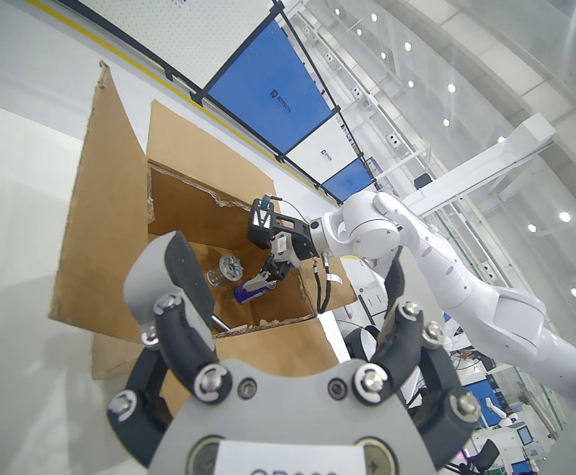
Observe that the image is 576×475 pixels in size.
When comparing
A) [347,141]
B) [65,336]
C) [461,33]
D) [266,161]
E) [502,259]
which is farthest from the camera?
[502,259]

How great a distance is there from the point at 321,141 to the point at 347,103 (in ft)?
11.898

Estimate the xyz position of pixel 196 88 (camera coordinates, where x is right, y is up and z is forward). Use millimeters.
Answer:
(-968, 1475, 2057)

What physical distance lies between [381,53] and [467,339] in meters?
8.239

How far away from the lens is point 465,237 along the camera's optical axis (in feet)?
22.641

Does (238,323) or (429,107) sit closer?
(238,323)

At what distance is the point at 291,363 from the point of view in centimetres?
30.0

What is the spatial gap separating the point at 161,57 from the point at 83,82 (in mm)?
884

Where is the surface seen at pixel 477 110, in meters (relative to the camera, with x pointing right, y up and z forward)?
(5.341, 3.719, 5.855)

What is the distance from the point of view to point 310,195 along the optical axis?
3.817 m

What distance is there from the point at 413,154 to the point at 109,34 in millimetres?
7269

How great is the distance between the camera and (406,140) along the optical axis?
6667 millimetres

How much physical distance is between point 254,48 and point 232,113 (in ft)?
2.302

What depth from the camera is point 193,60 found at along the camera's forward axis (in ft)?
6.023

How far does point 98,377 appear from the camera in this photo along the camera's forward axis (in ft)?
0.795

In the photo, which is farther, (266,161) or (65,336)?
(266,161)

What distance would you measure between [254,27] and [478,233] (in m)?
8.164

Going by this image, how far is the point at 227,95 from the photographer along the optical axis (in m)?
2.229

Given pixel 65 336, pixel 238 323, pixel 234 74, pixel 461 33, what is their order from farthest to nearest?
pixel 461 33 > pixel 234 74 > pixel 238 323 > pixel 65 336

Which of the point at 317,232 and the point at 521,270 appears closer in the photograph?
the point at 317,232

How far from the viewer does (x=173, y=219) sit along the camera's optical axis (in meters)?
0.382

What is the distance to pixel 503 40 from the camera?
473.7 cm

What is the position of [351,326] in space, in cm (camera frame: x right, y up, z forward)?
(62.6, -97.4, 232.8)
